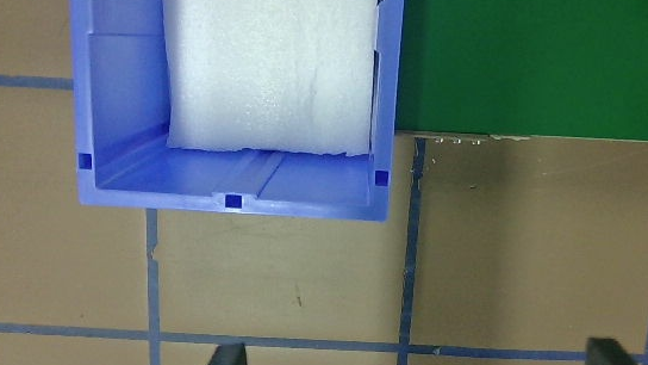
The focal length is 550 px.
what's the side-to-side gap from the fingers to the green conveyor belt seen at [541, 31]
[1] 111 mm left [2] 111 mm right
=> 2
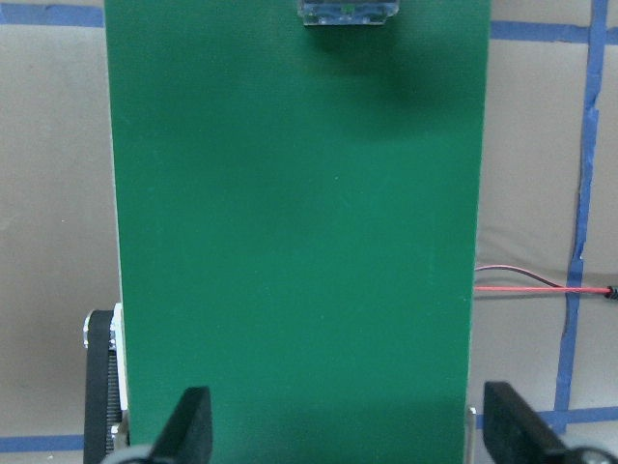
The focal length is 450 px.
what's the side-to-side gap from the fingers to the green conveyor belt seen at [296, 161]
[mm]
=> 18 mm left.
